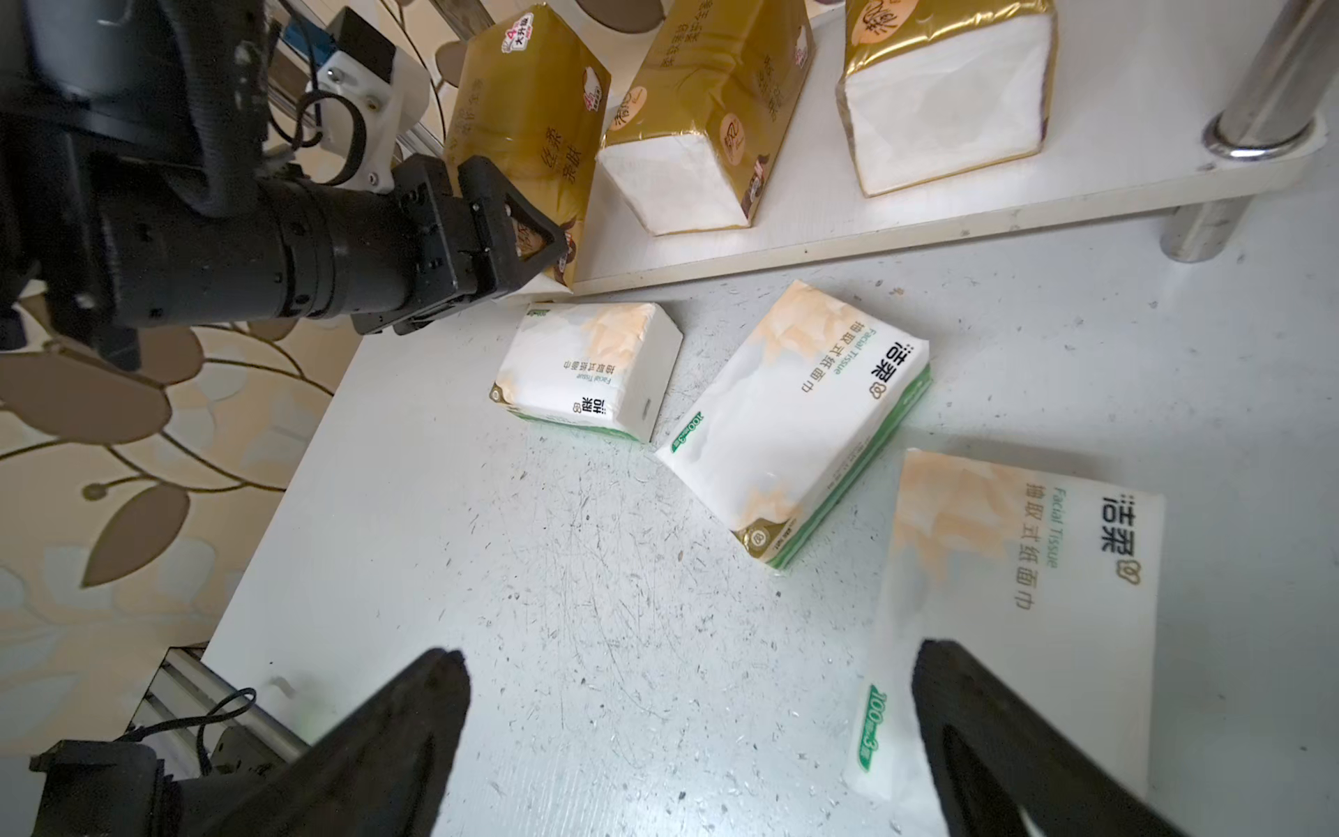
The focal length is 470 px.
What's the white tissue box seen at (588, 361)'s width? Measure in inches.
I'd put it at 3.5 inches.
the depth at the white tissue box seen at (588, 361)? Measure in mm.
Roughly 341 millimeters.
